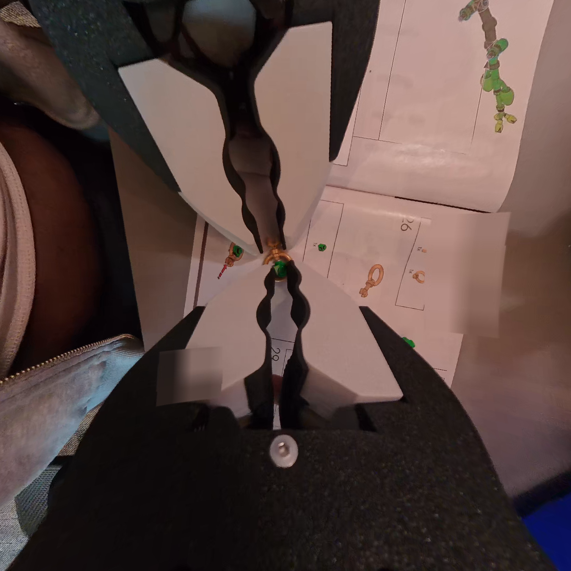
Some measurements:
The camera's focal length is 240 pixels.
1. How far is the surface at <334, 171> from where the picture was taken (mm)?
142 mm
2. How far is the surface at <19, 31> from where the picture was taken (mm)?
140 mm
3. How far is the surface at <402, 264> from where the picture was taken (mm)?
147 mm
4. How far is the surface at <390, 411> from where the picture was taken (mm)?
60 mm
